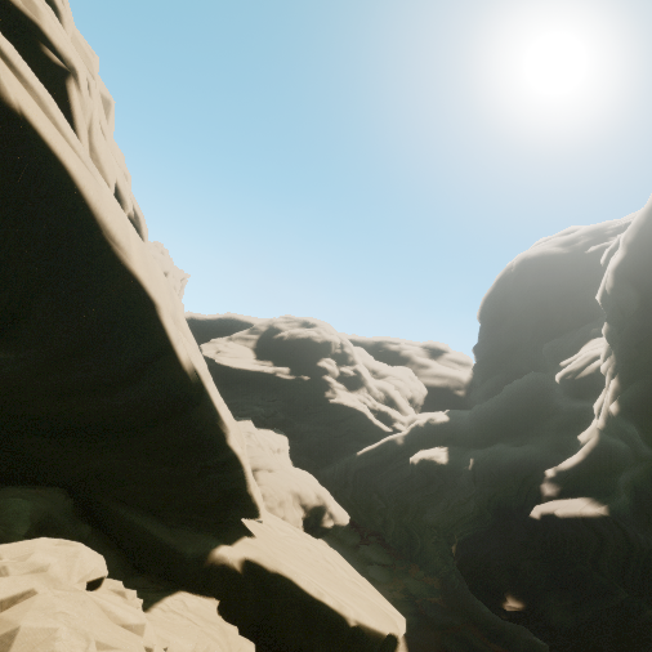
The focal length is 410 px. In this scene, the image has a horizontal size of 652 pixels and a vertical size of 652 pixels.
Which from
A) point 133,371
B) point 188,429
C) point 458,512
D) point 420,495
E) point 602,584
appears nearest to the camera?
point 133,371

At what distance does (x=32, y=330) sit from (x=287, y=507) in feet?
105

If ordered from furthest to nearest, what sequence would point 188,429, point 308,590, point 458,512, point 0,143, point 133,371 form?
point 458,512
point 308,590
point 188,429
point 133,371
point 0,143

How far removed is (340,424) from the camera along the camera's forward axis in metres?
60.3

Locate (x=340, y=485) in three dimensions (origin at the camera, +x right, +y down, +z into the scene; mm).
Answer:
(1960, 21326, 54422)

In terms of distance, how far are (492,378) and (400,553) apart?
34.1m

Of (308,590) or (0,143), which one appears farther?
(308,590)

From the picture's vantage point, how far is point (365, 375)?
66.8 meters

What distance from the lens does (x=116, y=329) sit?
275 inches

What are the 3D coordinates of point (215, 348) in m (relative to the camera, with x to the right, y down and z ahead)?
(-14.25, 3.05, 53.09)

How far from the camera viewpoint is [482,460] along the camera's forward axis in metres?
39.7

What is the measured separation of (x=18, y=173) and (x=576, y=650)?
30242 mm

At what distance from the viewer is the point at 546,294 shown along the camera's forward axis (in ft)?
214

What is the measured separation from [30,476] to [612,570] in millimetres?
27427

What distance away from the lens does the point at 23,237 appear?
6006mm

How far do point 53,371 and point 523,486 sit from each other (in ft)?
114

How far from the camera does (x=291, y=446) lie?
63.7 metres

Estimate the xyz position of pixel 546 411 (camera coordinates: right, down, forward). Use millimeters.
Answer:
(23351, 9172, 43610)

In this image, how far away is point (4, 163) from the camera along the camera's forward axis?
5787 mm

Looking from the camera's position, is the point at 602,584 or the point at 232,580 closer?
the point at 232,580

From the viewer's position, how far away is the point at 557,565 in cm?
2621

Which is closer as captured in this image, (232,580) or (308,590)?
(232,580)

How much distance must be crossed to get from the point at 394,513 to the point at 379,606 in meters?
37.6
